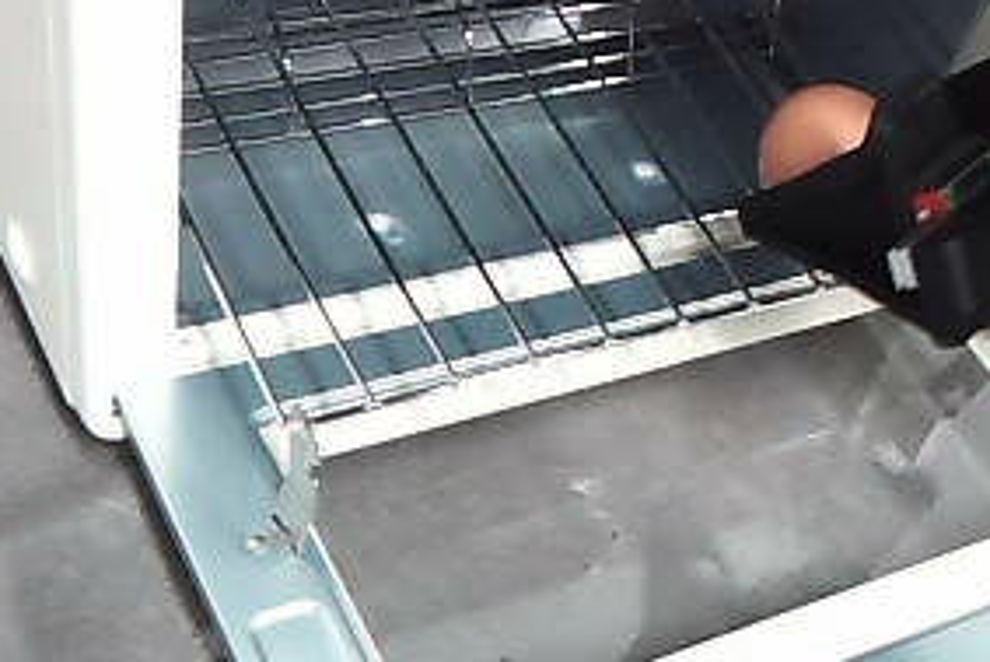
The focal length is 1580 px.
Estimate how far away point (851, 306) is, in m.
0.536
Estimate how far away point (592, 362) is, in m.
0.491
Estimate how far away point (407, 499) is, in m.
0.469
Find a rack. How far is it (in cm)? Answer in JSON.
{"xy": [470, 155], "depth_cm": 52.6}
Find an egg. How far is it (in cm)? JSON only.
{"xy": [820, 120], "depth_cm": 47.8}
